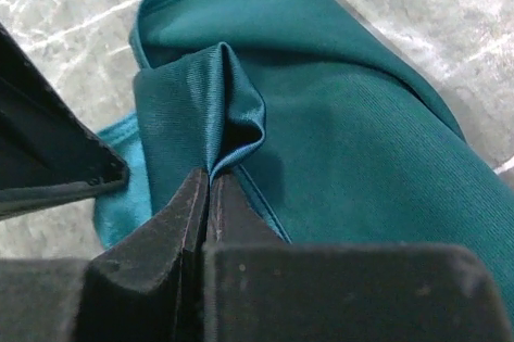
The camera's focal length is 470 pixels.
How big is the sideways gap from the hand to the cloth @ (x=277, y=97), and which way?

In the left-right direction, the cloth @ (x=277, y=97) is displaced from the claw by 0.022 metres right.

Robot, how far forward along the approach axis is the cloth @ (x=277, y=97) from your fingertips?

The cloth @ (x=277, y=97) lies ahead of the gripper tips, along the gripper axis, by 0.037 metres.

